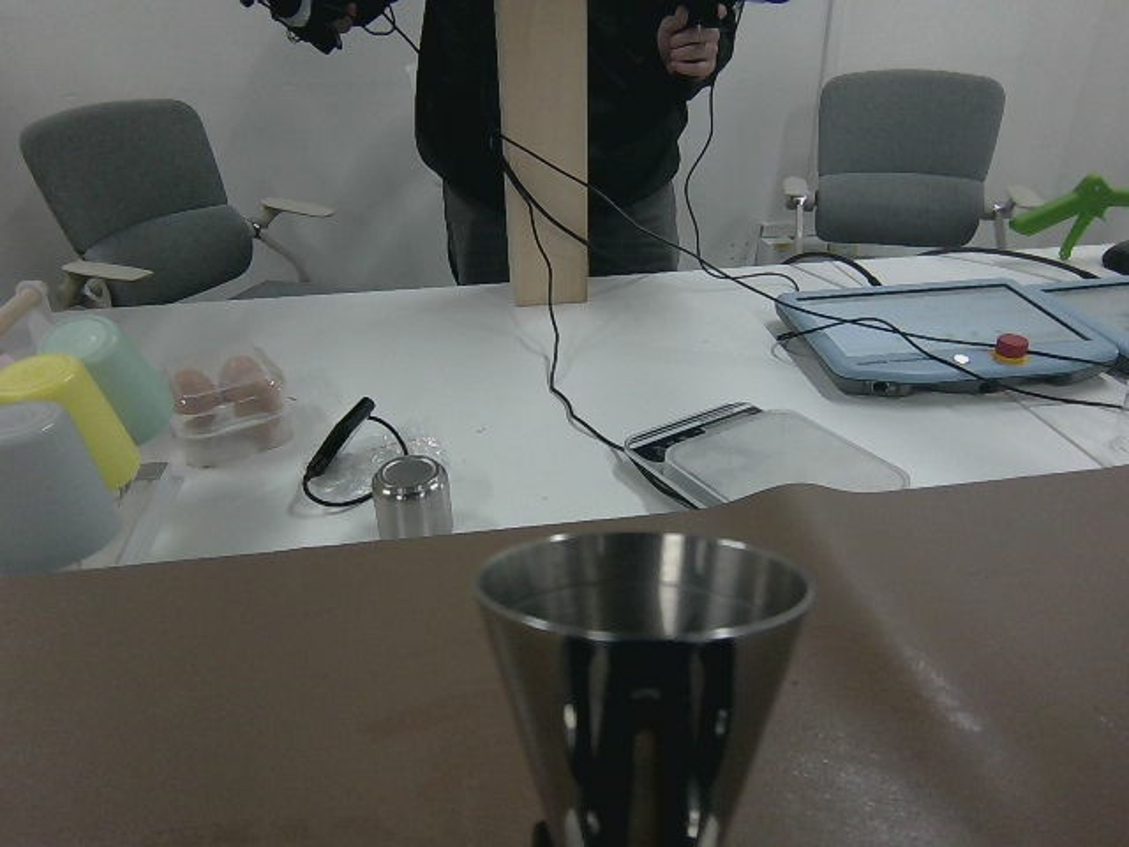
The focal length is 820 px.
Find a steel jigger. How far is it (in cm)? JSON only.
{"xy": [644, 673], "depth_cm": 18.0}
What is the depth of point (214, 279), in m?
1.912
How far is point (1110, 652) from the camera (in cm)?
37.8
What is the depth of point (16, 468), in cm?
45.4
